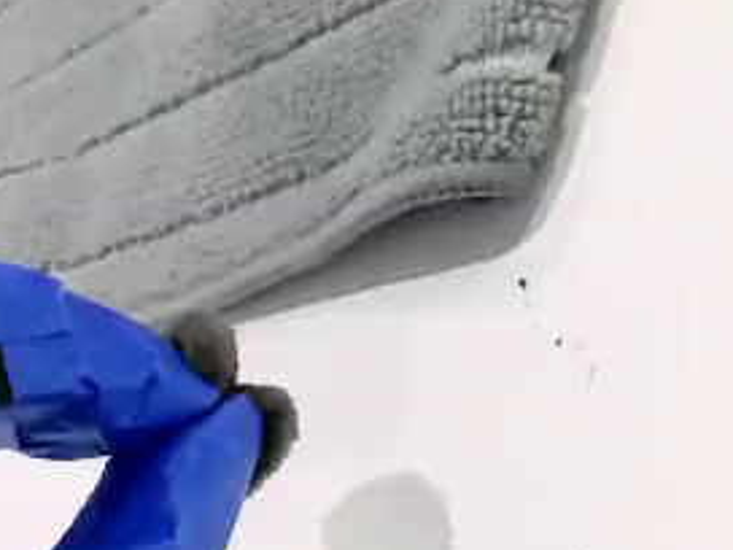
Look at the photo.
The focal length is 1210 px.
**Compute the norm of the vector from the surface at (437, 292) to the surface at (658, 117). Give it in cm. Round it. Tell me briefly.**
The surface at (437, 292) and the surface at (658, 117) sit about 4 centimetres from each other.

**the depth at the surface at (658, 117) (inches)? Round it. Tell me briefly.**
The estimated depth of the surface at (658, 117) from the camera is 6 inches.

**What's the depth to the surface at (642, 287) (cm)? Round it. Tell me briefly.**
From the lens, the surface at (642, 287) is about 14 centimetres away.

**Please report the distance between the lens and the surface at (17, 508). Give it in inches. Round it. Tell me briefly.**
The camera sees the surface at (17, 508) at a depth of 9 inches.

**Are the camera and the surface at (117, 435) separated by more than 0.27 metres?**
no

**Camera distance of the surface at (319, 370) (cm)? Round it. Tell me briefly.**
Relative to the camera, the surface at (319, 370) sits at a depth of 18 centimetres.

